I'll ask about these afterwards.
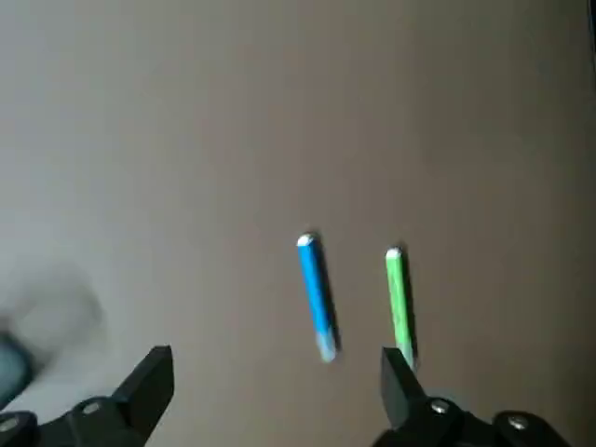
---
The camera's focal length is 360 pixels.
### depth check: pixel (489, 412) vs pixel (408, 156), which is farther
pixel (489, 412)

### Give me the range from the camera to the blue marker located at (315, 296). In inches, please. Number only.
14.4

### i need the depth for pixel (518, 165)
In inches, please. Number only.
14.5

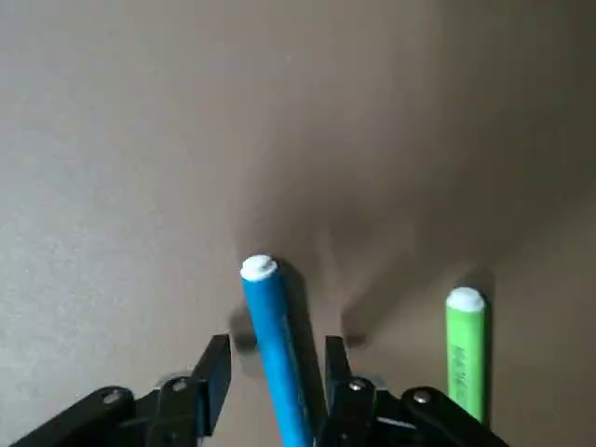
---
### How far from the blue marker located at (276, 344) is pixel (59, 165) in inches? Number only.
4.3

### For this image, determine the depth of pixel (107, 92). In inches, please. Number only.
5.0

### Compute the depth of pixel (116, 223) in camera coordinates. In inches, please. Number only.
5.6

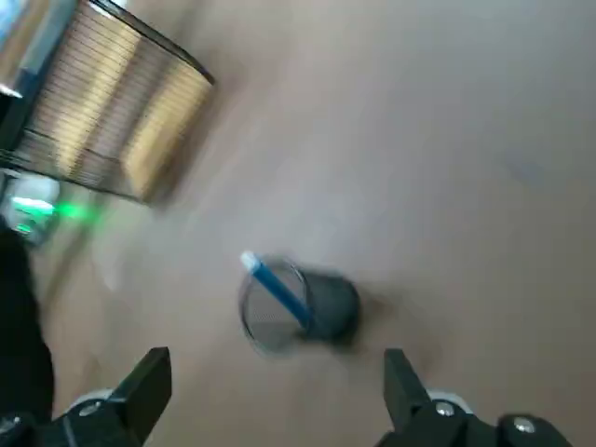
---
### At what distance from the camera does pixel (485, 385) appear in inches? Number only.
11.9

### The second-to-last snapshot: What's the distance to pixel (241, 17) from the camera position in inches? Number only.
4.9

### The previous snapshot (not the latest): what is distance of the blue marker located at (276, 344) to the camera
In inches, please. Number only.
5.8

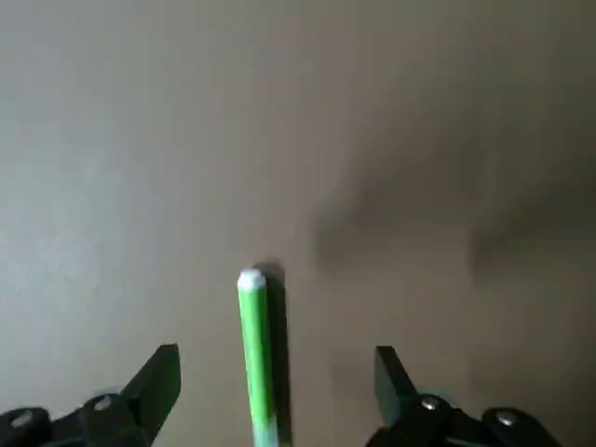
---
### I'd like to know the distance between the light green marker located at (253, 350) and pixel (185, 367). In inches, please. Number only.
2.0

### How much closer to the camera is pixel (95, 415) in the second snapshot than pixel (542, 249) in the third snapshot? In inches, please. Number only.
7.9

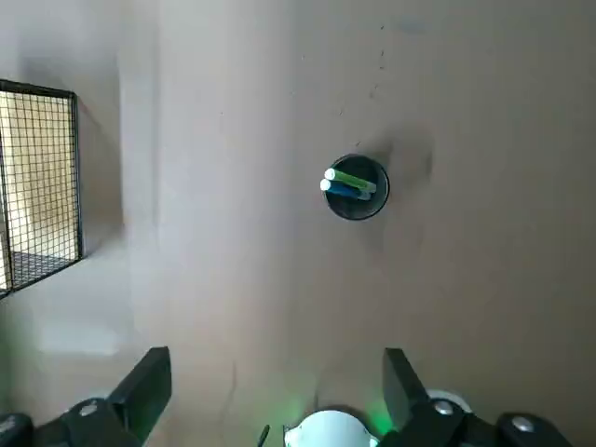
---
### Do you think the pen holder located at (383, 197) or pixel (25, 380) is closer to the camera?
pen holder located at (383, 197)

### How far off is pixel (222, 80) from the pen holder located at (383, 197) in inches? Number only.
12.3

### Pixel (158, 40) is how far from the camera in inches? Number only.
22.1

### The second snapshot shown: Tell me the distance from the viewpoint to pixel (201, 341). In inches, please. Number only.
6.2

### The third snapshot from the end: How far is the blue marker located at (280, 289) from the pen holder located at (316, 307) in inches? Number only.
1.8

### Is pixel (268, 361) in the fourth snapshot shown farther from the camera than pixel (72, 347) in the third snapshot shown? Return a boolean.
False

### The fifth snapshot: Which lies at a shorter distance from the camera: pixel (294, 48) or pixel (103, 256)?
pixel (294, 48)

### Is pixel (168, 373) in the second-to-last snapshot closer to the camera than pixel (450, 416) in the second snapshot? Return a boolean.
False

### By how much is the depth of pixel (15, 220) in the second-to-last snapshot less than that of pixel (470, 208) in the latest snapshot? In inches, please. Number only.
15.1

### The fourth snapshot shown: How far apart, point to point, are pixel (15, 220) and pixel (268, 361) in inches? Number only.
6.3

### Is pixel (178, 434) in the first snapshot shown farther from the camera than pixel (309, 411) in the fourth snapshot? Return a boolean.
True

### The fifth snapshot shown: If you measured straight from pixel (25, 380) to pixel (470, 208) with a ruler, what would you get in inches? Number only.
36.9

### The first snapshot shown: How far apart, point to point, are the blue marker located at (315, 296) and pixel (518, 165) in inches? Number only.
9.8

